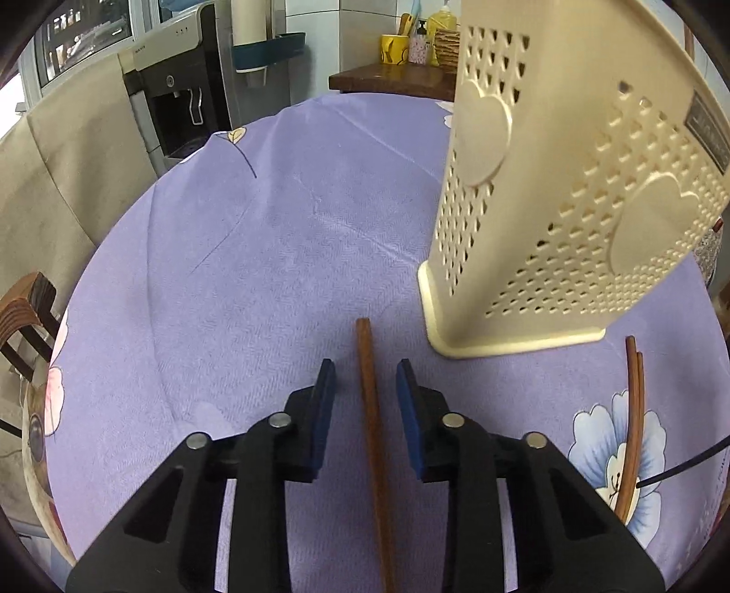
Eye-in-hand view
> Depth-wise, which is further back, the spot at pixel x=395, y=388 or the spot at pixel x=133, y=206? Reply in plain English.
The spot at pixel x=133, y=206 is the more distant one.
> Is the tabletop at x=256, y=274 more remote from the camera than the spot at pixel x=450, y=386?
Yep
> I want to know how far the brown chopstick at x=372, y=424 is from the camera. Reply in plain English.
Depth: 11.4 cm.
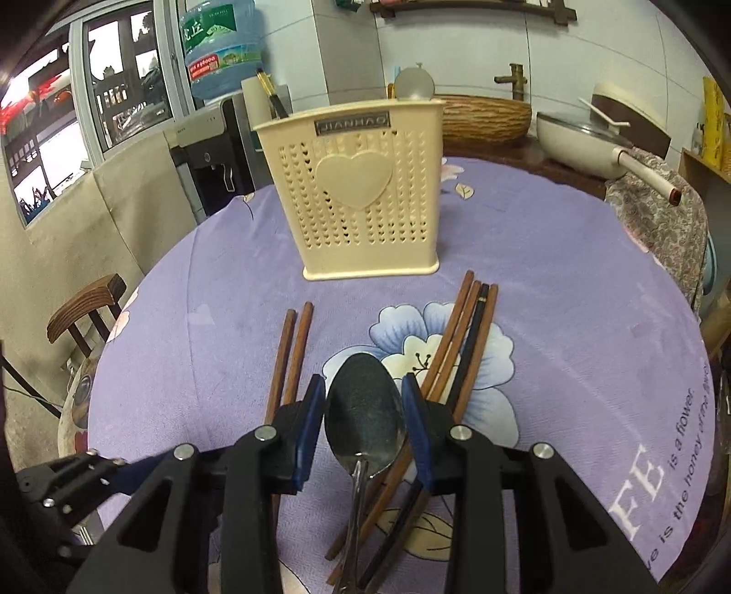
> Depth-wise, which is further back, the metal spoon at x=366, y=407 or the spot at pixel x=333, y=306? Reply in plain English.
The spot at pixel x=333, y=306 is the more distant one.
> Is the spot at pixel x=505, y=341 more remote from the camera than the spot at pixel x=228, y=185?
Nope
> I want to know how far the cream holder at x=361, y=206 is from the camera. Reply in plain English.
Depth: 21.0 cm.
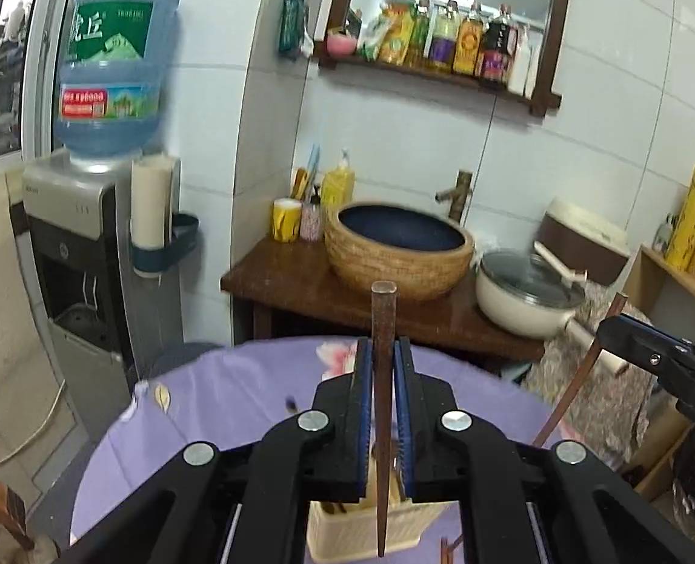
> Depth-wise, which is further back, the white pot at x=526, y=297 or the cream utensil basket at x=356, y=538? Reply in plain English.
The white pot is the more distant one.
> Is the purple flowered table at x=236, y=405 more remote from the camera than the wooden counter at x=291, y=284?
Nope
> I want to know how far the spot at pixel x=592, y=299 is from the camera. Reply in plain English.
Depth: 79.1 cm.
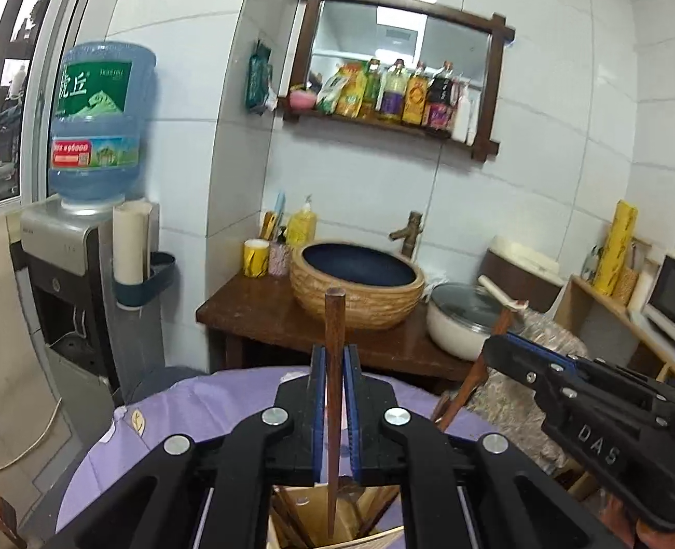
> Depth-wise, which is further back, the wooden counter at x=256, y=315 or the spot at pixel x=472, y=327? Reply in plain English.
The wooden counter at x=256, y=315 is the more distant one.
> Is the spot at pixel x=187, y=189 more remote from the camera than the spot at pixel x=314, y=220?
Nope
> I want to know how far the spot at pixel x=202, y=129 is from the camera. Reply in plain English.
Depth: 66.9 cm.
